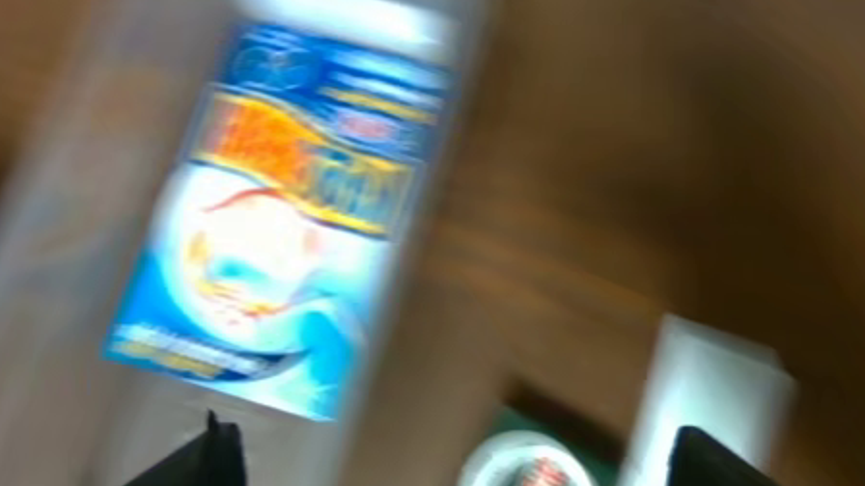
Q: If we only count the gripper's forward direction, how far is the container at (43,423) from the fingertips, in millimetres?
A: 161 millimeters more.
Q: Compute the lateral displacement of the container at (43,423) from the center of the fingertips. Answer in millimetres.
A: From here, 197 millimeters left.
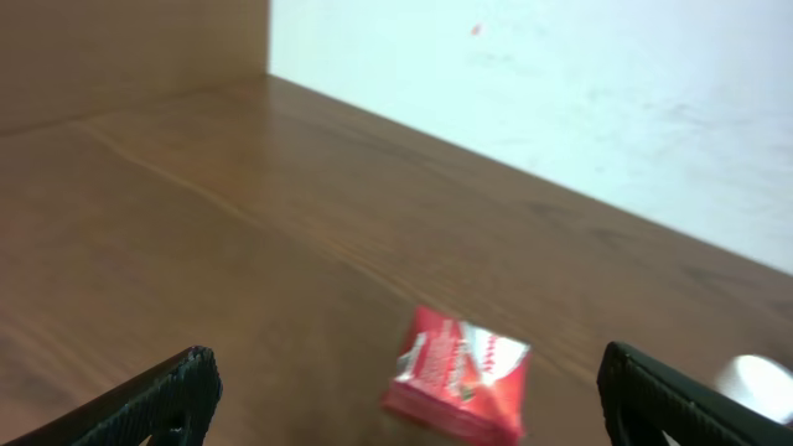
Q: If we only count the gripper's forward direction, how far is the red Panadol packet from the fingertips, in millimetres?
A: 110 millimeters more.
Q: Compute the lateral displacement of the red Panadol packet from the center of the fingertips. Answer in millimetres.
A: From here, 37 millimeters right.
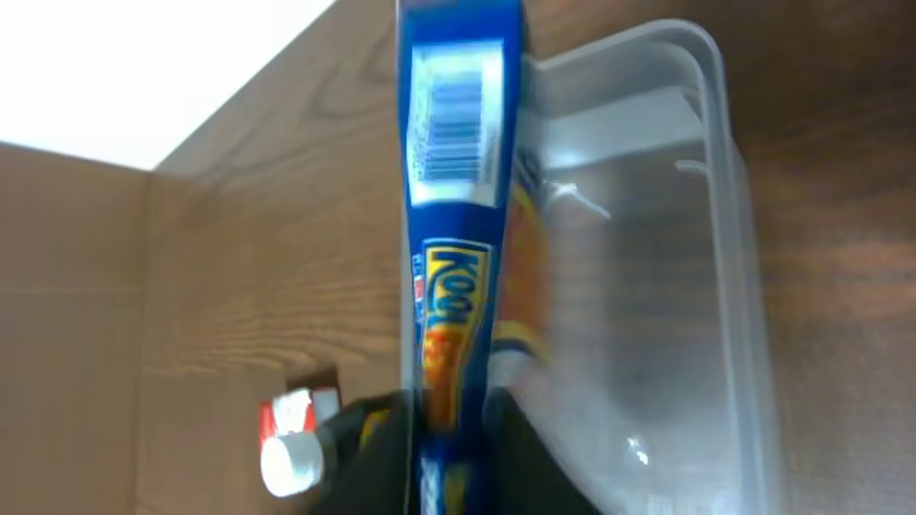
Q: If we only count the gripper's forward direction, how far is the white cap at (291,451) from the fingertips, in millimetres?
A: 106 millimeters more.
Q: Compute the lateral displacement of the white cap at (291,451) from the center of the fingertips. Answer in millimetres.
A: From here, 86 millimeters left.
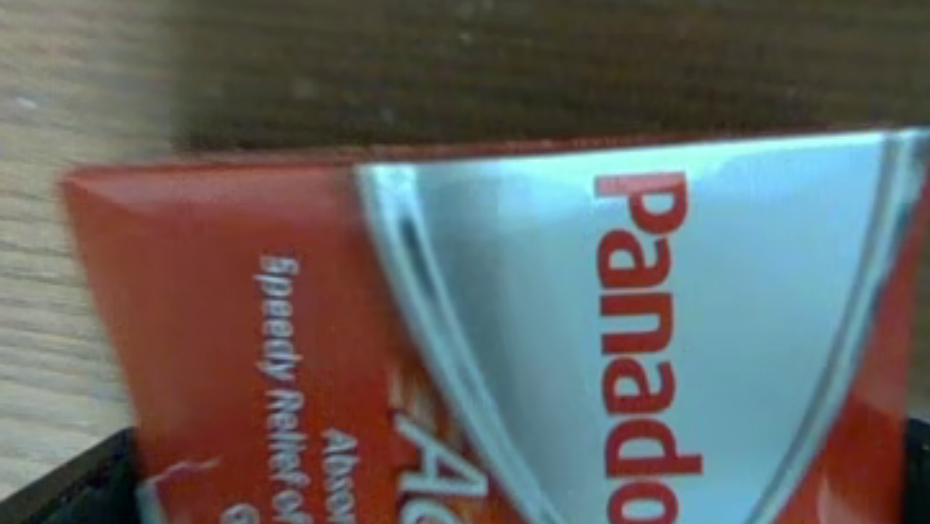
Q: Compute the lateral displacement of the red Panadol packet from the center of the fingertips. Answer in millimetres.
A: From here, 2 millimeters right.
